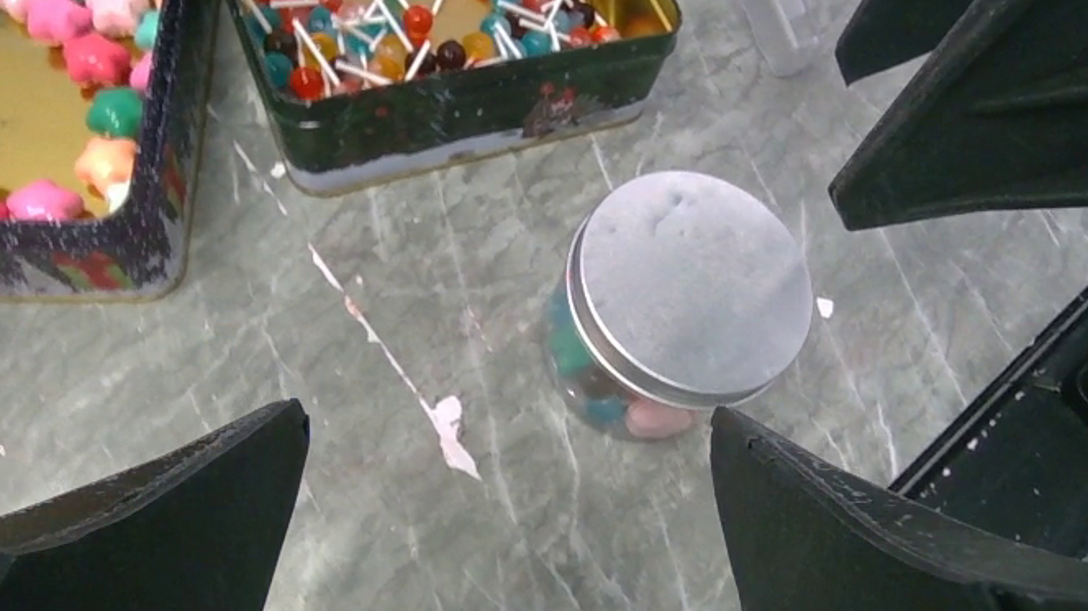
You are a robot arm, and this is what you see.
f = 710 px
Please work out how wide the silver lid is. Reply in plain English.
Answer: The breadth of the silver lid is about 0.079 m.
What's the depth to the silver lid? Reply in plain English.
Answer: In camera coordinates, the silver lid has a depth of 0.230 m.
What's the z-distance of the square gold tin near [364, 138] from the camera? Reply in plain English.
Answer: The square gold tin near [364, 138] sits 0.270 m from the camera.
